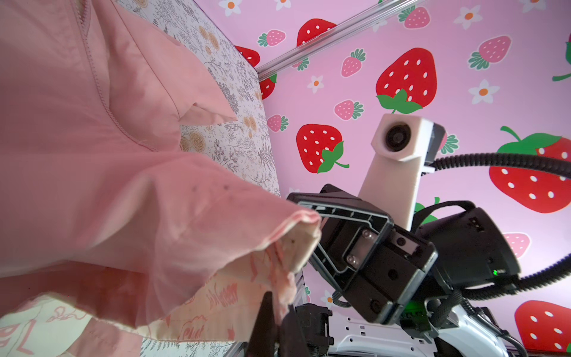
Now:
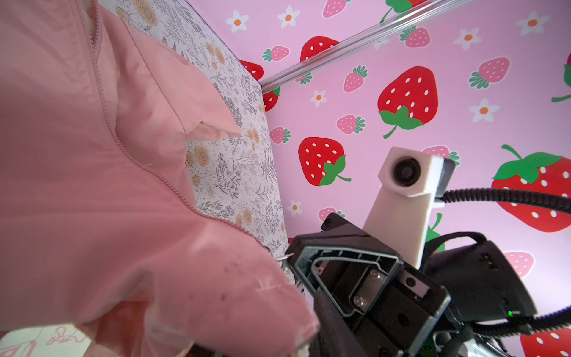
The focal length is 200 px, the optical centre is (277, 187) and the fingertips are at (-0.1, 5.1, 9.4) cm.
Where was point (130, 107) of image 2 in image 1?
[123, 88]
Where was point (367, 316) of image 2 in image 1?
[359, 273]
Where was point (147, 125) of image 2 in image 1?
[140, 106]
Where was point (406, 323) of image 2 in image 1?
[396, 277]
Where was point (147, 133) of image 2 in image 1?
[141, 113]
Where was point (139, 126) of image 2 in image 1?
[132, 107]
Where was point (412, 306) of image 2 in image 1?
[402, 262]
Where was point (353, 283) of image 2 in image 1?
[346, 243]
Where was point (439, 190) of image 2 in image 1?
[430, 155]
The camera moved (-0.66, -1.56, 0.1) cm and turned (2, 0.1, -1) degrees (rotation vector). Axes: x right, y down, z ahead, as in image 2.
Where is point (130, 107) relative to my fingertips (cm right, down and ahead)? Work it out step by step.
Match in image 1: (123, 88)
Lens distortion: small, but non-square pixels can throw off triangulation
Depth ≈ 23.6 cm
Right of the camera ≈ -17.3 cm
Down from the camera ≈ -8.8 cm
Offset = (right, down, depth) − fingertips = (-17.3, -8.8, 23.6) − (-0.1, 5.1, 9.4) = (-17.2, -13.9, 14.2) cm
Would the fingertips close on that exact spot? no
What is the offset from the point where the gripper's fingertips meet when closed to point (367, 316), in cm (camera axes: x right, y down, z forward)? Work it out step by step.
Match in image 1: (359, 273)
Lens distortion: small, but non-square pixels can throw off triangulation
Depth ≈ 14.4 cm
Right of the camera ≈ 6.5 cm
Down from the camera ≈ 8.7 cm
Offset = (right, down, depth) − fingertips = (6.5, 8.7, 14.4) − (-0.1, 5.1, 9.4) = (6.6, 3.6, 5.0) cm
Would the fingertips close on that exact spot? no
